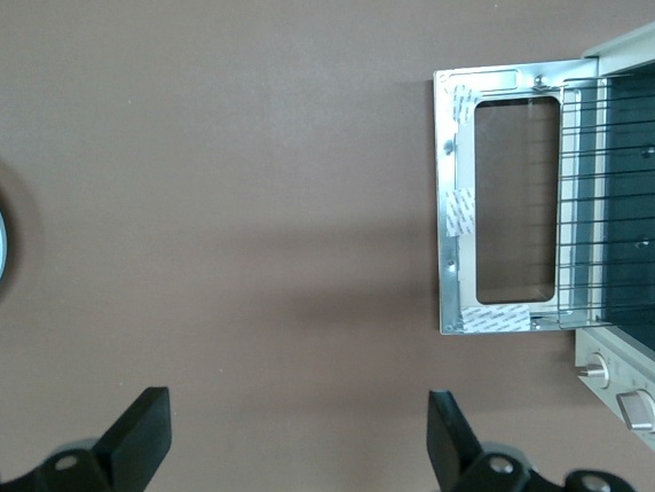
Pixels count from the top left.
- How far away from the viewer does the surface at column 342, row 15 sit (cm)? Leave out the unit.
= 47.5
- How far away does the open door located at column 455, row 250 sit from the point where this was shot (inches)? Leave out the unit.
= 19.2
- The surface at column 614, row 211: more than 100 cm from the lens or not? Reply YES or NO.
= NO
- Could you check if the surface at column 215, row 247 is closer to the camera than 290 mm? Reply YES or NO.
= NO
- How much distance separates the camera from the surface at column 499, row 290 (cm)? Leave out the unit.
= 53.1
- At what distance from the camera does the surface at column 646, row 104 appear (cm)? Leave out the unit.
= 43.3
